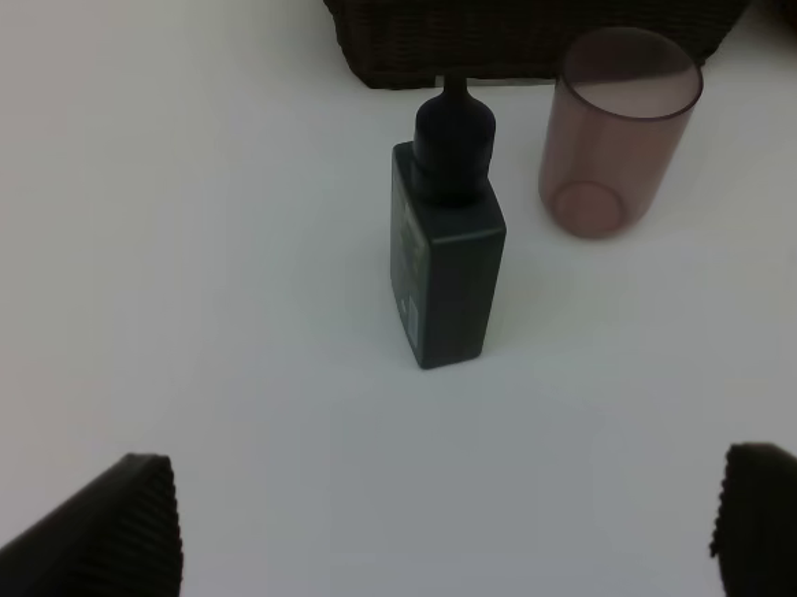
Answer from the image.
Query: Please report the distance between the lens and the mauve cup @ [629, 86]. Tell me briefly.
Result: 41 centimetres.
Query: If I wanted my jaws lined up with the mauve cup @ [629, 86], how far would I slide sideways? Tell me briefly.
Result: Approximately 10 centimetres to the right.
